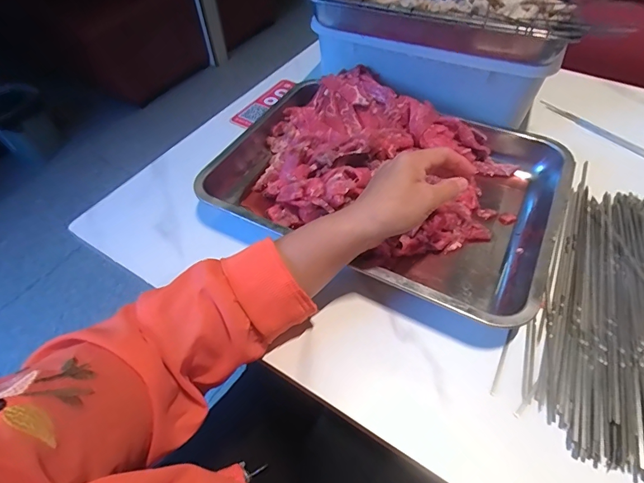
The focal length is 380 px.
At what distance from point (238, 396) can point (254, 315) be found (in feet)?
1.15

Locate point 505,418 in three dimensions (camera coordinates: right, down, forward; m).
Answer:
(0.160, 0.154, 0.331)

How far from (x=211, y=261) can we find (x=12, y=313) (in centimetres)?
134.5

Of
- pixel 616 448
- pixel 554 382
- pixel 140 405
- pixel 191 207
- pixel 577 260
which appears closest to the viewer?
pixel 140 405

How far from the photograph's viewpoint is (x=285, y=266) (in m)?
0.32

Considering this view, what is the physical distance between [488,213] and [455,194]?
0.14 m

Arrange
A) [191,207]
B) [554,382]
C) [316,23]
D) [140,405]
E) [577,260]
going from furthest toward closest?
[316,23], [191,207], [577,260], [554,382], [140,405]

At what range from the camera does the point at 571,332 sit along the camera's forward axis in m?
0.37

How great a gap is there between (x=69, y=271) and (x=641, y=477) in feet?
4.87

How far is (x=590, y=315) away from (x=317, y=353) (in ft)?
0.89

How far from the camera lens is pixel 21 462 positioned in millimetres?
194

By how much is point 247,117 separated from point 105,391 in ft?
1.48

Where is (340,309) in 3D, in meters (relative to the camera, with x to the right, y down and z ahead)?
(0.019, 0.070, 0.394)

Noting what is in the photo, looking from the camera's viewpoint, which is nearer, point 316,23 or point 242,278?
point 242,278

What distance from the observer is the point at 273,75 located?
0.68m

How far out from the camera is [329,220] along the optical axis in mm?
335

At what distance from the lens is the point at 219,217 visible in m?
0.48

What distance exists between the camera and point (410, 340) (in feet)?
1.22

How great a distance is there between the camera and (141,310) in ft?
1.07

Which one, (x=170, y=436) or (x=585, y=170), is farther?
(x=585, y=170)

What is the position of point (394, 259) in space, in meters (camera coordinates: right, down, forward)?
(0.081, 0.020, 0.427)

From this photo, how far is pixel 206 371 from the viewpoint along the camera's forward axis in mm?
334

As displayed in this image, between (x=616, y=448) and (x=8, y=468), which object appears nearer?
(x=8, y=468)
